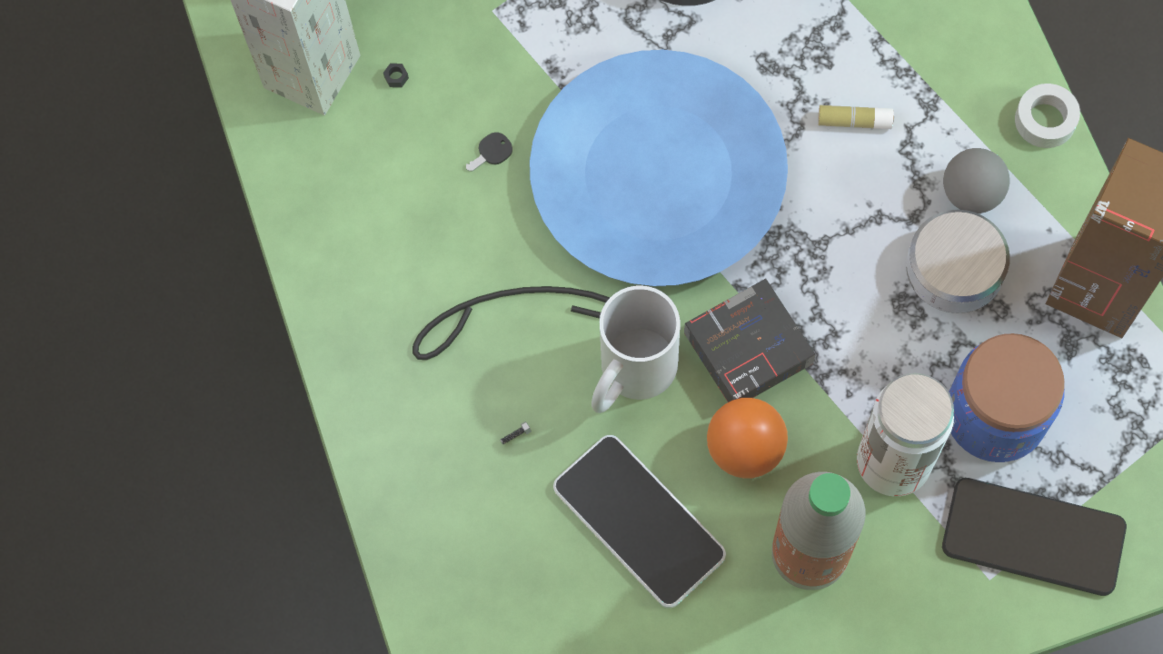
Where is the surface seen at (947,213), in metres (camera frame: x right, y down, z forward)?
(0.313, -0.097, 1.787)

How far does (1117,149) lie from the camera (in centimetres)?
256.4

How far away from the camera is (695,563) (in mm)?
1718

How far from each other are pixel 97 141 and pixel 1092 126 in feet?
4.048

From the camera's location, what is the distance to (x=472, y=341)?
5.895 ft

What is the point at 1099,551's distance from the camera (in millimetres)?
1713

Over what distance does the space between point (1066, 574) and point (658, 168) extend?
493 mm

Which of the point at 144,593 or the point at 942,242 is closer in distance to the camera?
the point at 942,242

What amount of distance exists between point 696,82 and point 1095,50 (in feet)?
3.061

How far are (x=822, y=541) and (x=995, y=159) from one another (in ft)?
1.328

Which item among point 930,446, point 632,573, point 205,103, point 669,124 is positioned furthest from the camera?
point 205,103

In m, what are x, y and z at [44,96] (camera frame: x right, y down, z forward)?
(-0.676, -0.290, 2.625)

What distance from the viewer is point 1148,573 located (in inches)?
67.48

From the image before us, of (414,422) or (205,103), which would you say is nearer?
(414,422)

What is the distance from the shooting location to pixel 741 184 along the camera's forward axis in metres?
1.831

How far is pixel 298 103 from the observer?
6.149 feet

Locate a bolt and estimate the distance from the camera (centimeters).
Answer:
(516, 432), 176.1 centimeters

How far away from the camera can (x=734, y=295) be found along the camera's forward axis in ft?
5.828
